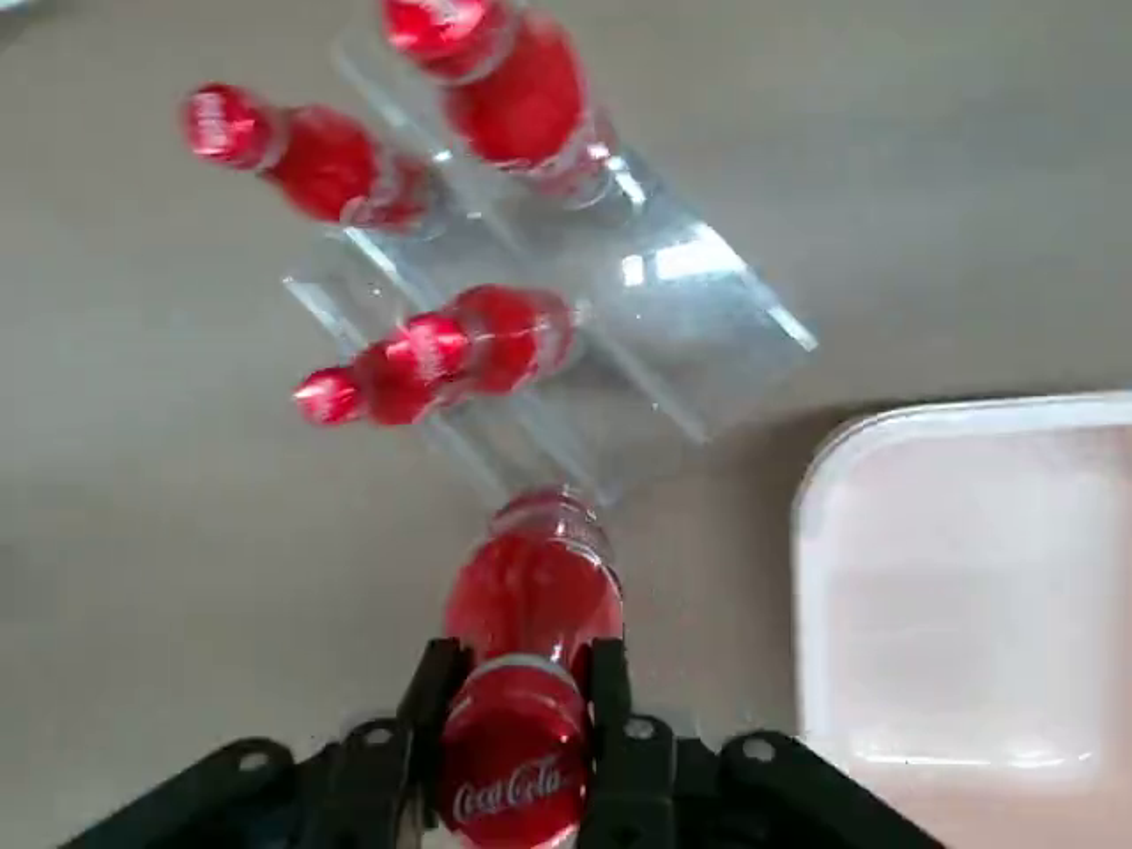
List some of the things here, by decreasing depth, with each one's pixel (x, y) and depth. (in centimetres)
- clear plastic holder: [680, 338]; 49.4 cm
- white plastic tray: [964, 570]; 47.7 cm

